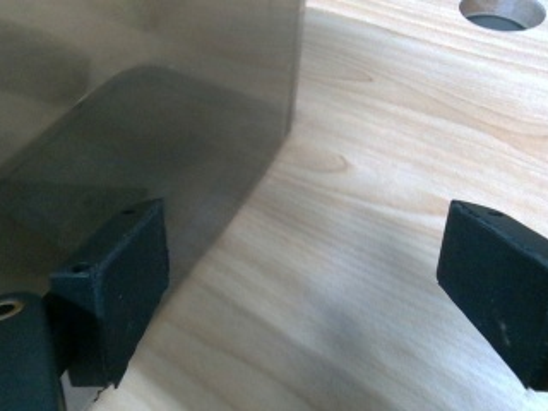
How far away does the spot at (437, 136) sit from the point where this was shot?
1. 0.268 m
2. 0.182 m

2. 0.182 m

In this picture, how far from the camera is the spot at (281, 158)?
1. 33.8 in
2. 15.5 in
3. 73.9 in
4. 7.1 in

4. 7.1 in

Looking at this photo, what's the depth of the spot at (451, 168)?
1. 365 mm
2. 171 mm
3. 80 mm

2. 171 mm

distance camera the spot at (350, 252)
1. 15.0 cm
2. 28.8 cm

1. 15.0 cm

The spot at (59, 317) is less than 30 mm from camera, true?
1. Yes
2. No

2. No

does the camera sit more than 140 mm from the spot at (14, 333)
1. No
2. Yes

1. No

